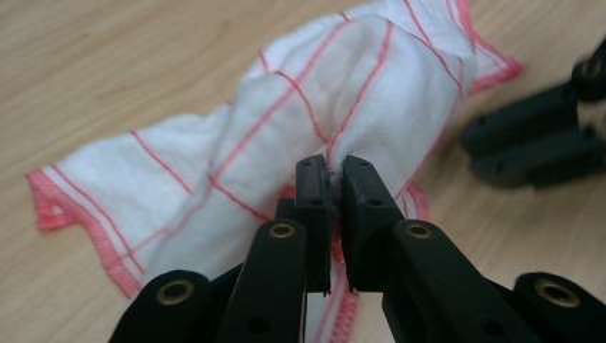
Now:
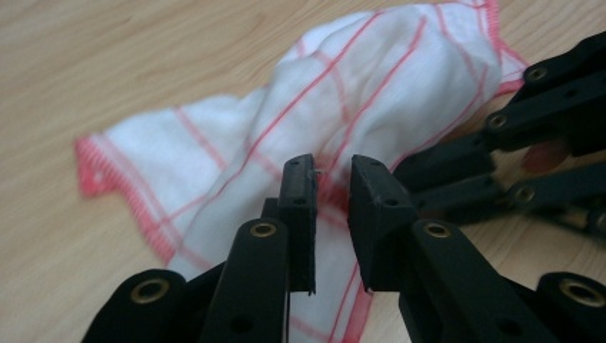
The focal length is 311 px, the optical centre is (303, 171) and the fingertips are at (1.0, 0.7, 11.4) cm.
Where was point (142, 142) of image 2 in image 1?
[101, 171]
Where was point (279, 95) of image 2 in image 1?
[242, 117]
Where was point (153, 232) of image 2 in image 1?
[117, 266]
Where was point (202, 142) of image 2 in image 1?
[164, 167]
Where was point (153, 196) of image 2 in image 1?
[116, 227]
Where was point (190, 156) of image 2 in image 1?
[153, 183]
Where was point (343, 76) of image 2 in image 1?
[310, 94]
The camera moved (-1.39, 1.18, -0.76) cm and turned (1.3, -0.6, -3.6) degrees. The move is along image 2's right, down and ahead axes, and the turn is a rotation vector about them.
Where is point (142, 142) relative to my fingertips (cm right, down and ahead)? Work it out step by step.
Same point in image 1: (101, 171)
Lens distortion: small
With the camera's turn undone = (101, 171) rotated by (-1.3, 0.6, 3.6) degrees = (106, 166)
Disparity in x = 106 - 142 = -36 px
Pixels from centre = 106 - 303 = -197 px
Depth = (focal length * move right - pixels from centre * move ahead) / disparity = (311 * (-1.39) - (-197) * (-0.76)) / (-36) = (-432.29 - 149.72) / (-36) = -582.01 / (-36) = 16.2 cm
Right of the camera = (x - centre x) * depth / focal length = (142 - 303) * 16.2 / 311 = -8.4 cm
Down from the camera = (y - centre y) * depth / focal length = (142 - 171) * 16.2 / 311 = -1.5 cm
Offset = (right, down, depth) - fingertips = (-8.4, -1.5, 16.2) - (1.0, 0.7, 11.4) = (-9.4, -2.2, 4.8) cm
Between the fingers? no
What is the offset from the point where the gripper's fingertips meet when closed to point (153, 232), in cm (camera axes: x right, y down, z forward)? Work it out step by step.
Same point in image 1: (117, 266)
Lens distortion: small
With the camera's turn undone = (117, 266) rotated by (-1.3, 0.6, 3.6) degrees = (114, 261)
Disparity in x = 114 - 153 = -39 px
Pixels from centre = 114 - 303 = -189 px
Depth = (focal length * move right - pixels from centre * move ahead) / disparity = (311 * (-1.39) - (-189) * (-0.76)) / (-39) = (-432.29 - 143.64) / (-39) = -575.93 / (-39) = 14.8 cm
Right of the camera = (x - centre x) * depth / focal length = (153 - 303) * 14.8 / 311 = -7.1 cm
Down from the camera = (y - centre y) * depth / focal length = (232 - 171) * 14.8 / 311 = 2.9 cm
Offset = (right, down, depth) - fingertips = (-7.1, 2.9, 14.8) - (1.0, 0.7, 11.4) = (-8.1, 2.2, 3.4) cm
Between the fingers? no
